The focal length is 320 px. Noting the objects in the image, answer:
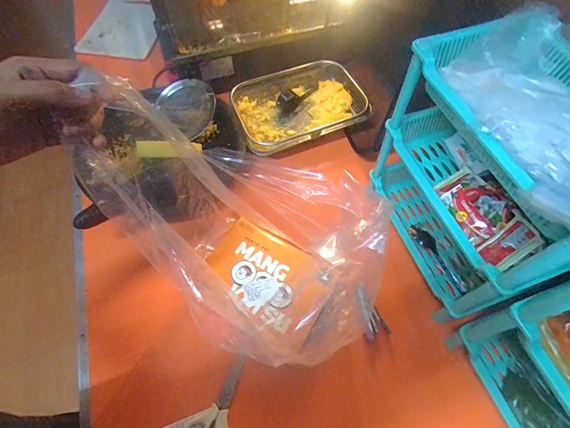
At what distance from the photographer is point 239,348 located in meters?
0.52

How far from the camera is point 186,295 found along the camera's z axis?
547mm

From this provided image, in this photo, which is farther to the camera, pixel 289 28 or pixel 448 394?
pixel 289 28

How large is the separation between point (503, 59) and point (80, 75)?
0.47 metres

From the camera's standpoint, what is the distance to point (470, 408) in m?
0.50

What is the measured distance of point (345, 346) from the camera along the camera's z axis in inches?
21.07

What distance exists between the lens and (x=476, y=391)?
0.51 meters

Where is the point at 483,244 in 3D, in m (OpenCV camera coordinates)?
(0.278, 0.042, 0.447)

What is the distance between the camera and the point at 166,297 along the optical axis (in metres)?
0.57

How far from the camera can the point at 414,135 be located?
54.7cm

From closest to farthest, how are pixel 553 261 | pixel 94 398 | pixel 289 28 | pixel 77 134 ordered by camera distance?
pixel 77 134 → pixel 553 261 → pixel 94 398 → pixel 289 28

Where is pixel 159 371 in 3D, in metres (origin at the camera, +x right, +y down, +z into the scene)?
(-0.204, 0.257, 0.522)

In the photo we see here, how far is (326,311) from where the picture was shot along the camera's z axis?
20.73 inches

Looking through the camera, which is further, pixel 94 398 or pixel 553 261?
pixel 94 398

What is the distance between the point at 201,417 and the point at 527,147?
549 millimetres

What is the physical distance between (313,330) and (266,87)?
58.0 cm

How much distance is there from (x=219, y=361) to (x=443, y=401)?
14.31 inches

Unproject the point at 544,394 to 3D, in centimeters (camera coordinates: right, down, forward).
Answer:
(38.8, 26.9, 47.9)

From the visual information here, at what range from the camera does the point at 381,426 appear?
50.1 cm

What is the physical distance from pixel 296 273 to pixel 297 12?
2.033 feet

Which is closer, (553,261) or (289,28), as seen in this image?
(553,261)

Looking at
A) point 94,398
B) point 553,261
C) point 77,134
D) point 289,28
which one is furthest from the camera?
point 289,28

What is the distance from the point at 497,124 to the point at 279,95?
1.841ft
